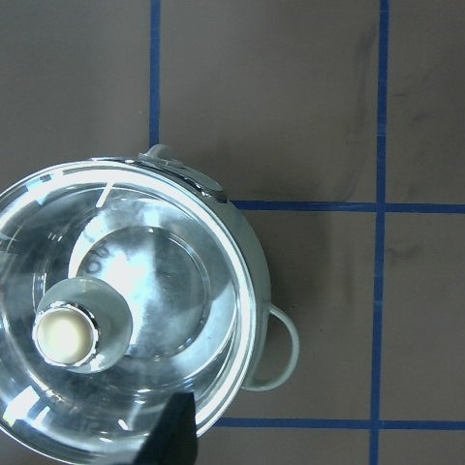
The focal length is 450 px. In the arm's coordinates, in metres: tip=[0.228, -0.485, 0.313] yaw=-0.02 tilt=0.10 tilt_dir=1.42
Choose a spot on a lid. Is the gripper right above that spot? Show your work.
Lid: pixel (120, 297)
Spot straight below the gripper: (304, 287)
Offset right in the image ≈ -0.138 m
Offset up in the image ≈ 0.012 m, ignoring height (the point only appears below the landing spot because of the viewpoint)
Image right, in the arm's axes = (cos(yaw), sin(yaw)) = (cos(-0.02), sin(-0.02)) = (1.000, -0.020)
Image up, in the arm's axes = (-sin(yaw), cos(yaw)) = (0.020, 1.000)
Move = offset right × image right + offset up × image up = -0.138 × (1.000, -0.020) + 0.012 × (0.020, 1.000) = (-0.138, 0.015) m
Target = tip + move = (0.228, -0.485) + (-0.138, 0.015) = (0.090, -0.470) m
Distance to move = √((-0.138)² + 0.015²) = 0.139 m
Lined up (within 0.02 m)? 0.139 ≥ 0.02, so no
